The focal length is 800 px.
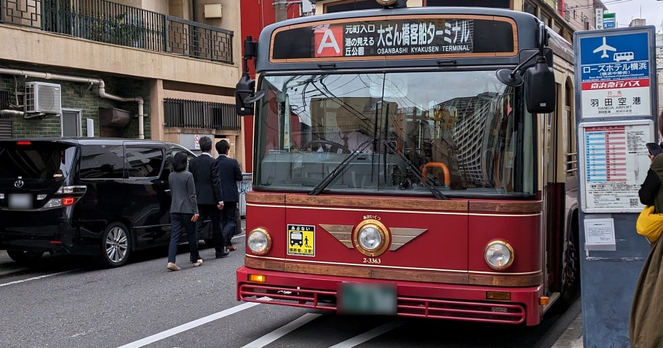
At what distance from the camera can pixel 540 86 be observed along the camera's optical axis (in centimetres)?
569

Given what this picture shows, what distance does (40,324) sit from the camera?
7.81m

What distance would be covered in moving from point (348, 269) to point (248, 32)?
78.3 feet

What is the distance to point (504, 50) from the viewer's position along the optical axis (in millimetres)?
6117

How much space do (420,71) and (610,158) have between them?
162cm

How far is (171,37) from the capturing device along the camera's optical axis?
2046 cm

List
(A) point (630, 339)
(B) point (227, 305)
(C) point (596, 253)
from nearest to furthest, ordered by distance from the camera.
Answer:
(A) point (630, 339)
(C) point (596, 253)
(B) point (227, 305)

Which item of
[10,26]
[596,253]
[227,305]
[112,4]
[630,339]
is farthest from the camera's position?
[112,4]

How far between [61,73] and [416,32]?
11943 mm

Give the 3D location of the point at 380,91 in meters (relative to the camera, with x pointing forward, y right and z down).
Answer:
(6.39, 0.39, -0.66)

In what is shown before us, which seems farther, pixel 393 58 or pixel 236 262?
pixel 236 262

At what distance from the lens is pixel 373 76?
6.45 meters

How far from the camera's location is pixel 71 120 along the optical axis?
17074 millimetres

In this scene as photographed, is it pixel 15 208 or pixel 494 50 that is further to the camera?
pixel 15 208

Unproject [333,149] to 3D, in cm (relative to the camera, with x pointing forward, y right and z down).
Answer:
(651, 2, -20)

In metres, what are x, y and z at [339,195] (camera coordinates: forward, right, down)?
(6.39, 0.07, 0.18)

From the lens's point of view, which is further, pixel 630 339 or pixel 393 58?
pixel 393 58

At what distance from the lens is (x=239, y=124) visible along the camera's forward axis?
75.2ft

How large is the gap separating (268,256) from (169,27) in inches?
585

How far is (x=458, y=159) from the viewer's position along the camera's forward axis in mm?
6125

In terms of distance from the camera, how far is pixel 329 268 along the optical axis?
21.2 feet

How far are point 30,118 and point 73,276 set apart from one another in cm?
567

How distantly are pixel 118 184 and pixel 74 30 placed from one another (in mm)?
6903
